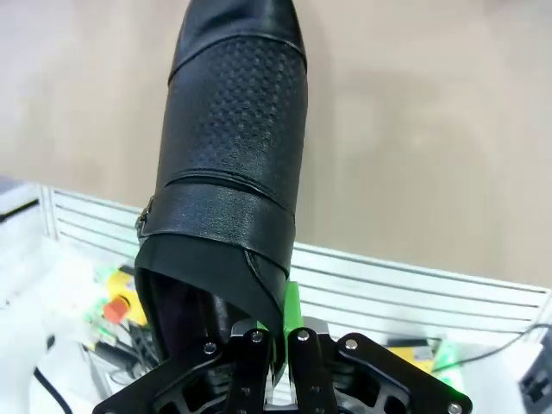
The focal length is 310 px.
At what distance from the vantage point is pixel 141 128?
28.2 cm

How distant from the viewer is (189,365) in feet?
0.295

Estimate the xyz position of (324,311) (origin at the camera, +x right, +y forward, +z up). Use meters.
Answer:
(0.077, 0.478, -0.157)

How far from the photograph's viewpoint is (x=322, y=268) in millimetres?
451

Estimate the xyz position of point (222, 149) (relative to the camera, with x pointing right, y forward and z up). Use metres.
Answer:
(-0.020, 0.114, 0.023)

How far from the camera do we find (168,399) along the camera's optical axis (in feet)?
0.265

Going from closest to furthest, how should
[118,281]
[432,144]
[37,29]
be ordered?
[432,144] < [37,29] < [118,281]

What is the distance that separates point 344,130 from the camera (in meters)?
0.246

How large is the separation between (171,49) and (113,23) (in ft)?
0.268

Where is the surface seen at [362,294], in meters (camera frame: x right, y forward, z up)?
(0.131, 0.453, -0.124)

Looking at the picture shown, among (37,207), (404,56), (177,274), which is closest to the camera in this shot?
(177,274)

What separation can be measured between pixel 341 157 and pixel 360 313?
0.998 feet

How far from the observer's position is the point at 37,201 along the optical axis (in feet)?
2.364

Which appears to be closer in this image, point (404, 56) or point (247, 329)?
point (247, 329)

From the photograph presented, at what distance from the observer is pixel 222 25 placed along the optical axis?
0.417 feet

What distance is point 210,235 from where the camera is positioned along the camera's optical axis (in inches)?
4.09

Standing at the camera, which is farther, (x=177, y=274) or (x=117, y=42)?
(x=117, y=42)

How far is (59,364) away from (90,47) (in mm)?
875

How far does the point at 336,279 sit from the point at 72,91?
43.0 cm

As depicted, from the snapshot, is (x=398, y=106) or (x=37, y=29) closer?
(x=398, y=106)

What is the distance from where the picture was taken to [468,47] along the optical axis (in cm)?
19.7

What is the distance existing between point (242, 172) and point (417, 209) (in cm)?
19.8

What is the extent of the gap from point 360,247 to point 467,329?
1.085 feet
